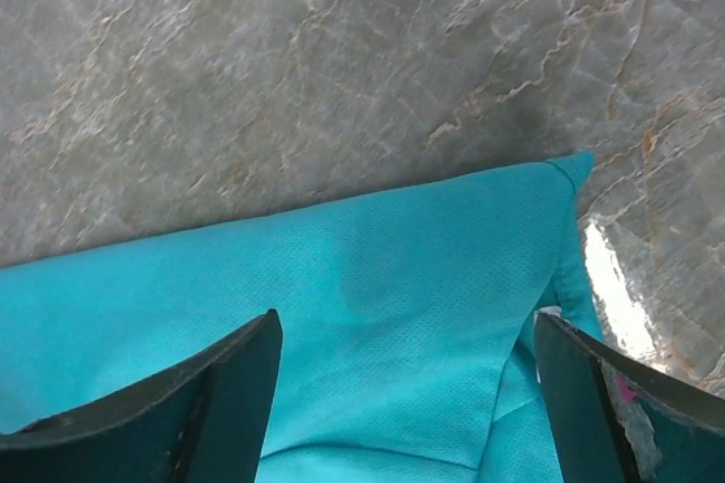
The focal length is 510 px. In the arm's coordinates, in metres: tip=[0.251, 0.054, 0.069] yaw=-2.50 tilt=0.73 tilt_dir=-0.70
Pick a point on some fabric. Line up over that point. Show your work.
Fabric: at (408, 451)
Going straight down, the gripper lands at: (434, 291)
Gap right in the picture ≈ -0.011 m
Gap up in the picture ≈ -0.069 m
Picture right, in the arm's axes = (cos(yaw), sin(yaw)) = (cos(-2.50), sin(-2.50)) = (-0.801, -0.598)
Picture up, in the arm's axes = (-sin(yaw), cos(yaw)) = (0.598, -0.801)
Move = gap right × picture right + gap up × picture up = -0.011 × (-0.801, -0.598) + (-0.069) × (0.598, -0.801) = (-0.032, 0.062) m
Goal = tip + move = (0.251, 0.054) + (-0.032, 0.062) = (0.219, 0.116) m
Length of the move = √((-0.032)² + 0.062²) = 0.070 m
Lined up already (within 0.02 m)? 0.070 ≥ 0.02, so no
